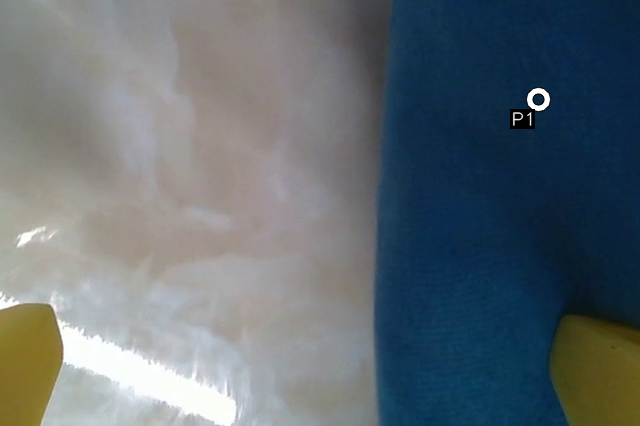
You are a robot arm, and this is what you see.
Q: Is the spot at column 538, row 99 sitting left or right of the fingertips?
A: Right
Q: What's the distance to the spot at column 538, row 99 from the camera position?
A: 91 mm
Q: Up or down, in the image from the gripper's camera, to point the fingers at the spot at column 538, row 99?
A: Up
